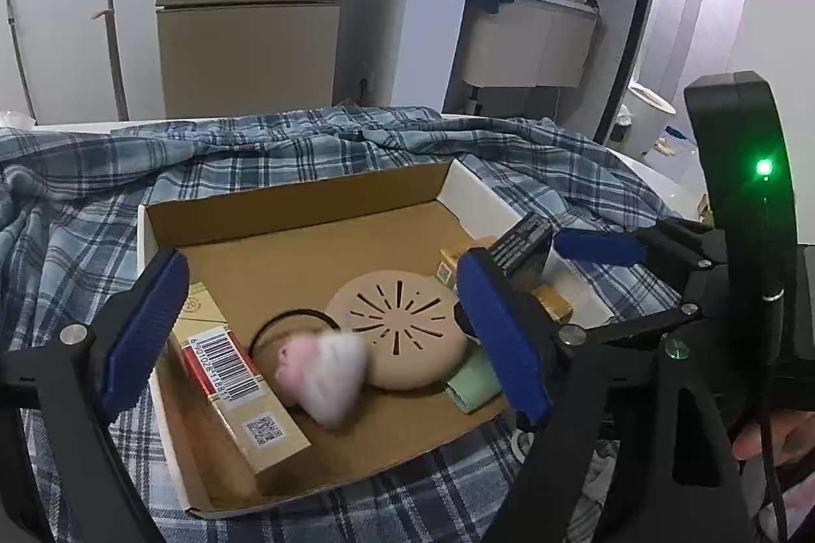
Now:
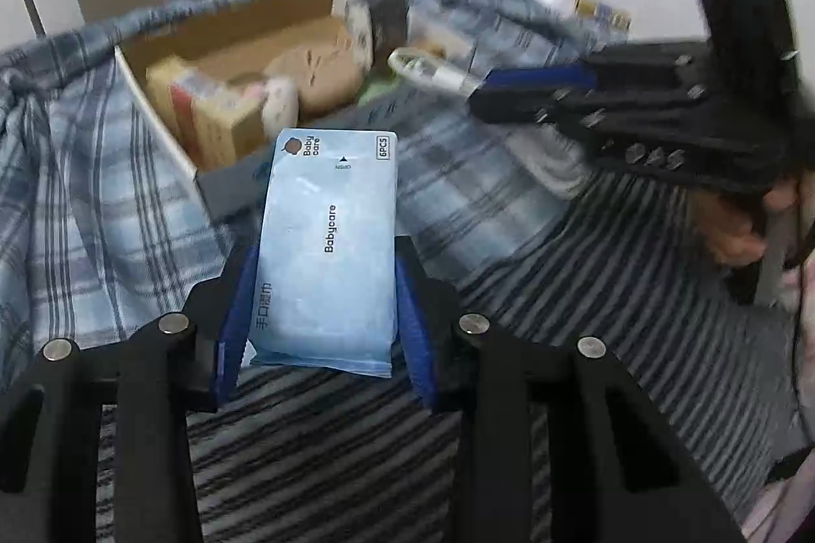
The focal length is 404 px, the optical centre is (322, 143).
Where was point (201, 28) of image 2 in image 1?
[264, 200]
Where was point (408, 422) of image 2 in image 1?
out of view
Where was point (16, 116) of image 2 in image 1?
[8, 237]
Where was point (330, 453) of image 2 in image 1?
out of view
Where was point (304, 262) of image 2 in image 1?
out of view
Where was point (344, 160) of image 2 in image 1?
out of view
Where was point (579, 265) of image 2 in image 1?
out of view
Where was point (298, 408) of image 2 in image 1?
out of view
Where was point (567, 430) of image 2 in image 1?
on the gripper
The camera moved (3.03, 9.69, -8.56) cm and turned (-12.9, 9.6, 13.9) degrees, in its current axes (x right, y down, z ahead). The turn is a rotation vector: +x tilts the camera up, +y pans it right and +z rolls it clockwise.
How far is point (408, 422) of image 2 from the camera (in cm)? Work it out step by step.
Same point in image 1: out of view, so can't triangulate
Estimated depth ≈ 11.4 cm
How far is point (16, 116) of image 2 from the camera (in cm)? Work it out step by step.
Same point in image 1: (8, 237)
Lens distortion: too large to triangulate
Estimated depth ≈ 26.6 cm
